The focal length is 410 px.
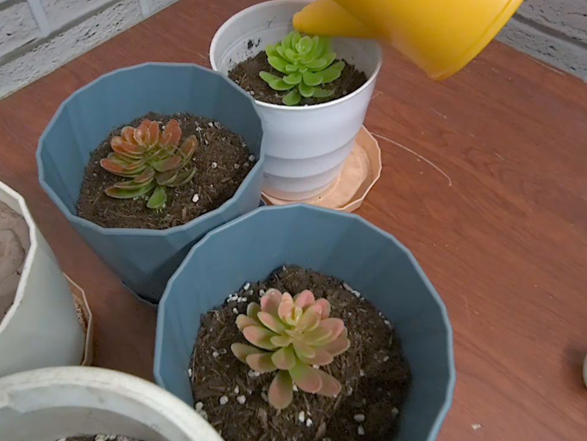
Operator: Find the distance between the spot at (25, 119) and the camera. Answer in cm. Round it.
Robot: 43
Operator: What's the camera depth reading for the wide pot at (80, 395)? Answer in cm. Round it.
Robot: 15
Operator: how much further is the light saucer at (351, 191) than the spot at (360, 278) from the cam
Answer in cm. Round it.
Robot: 15
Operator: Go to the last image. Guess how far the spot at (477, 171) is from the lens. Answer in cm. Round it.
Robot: 42
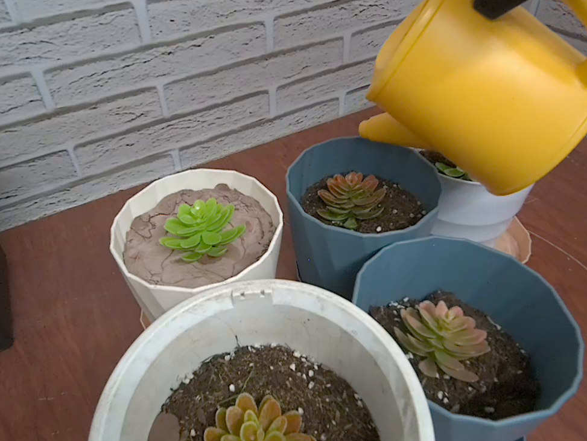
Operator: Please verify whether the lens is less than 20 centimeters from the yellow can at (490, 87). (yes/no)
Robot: No.
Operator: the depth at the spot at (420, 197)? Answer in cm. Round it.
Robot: 39
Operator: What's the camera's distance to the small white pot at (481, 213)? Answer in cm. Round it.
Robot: 39
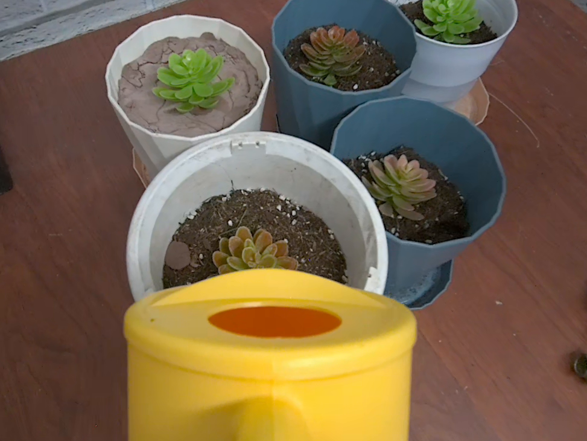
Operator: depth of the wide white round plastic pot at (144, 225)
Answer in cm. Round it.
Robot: 27
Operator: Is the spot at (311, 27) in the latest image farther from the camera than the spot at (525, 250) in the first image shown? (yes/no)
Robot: Yes.
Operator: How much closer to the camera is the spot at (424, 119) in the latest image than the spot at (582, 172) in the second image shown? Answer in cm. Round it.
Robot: 21
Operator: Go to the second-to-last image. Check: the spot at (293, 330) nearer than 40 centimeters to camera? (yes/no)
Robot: Yes.
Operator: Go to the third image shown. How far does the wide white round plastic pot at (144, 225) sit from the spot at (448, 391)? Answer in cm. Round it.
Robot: 29
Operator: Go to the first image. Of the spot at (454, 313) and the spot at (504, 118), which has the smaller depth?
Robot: spot at (454, 313)
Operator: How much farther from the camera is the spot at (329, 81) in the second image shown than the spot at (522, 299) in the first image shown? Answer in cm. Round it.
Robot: 36
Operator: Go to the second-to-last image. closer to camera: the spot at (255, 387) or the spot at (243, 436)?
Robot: spot at (243, 436)
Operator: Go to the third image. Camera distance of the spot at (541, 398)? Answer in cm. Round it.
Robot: 37
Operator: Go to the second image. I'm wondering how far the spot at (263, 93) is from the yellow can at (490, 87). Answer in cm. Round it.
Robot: 44
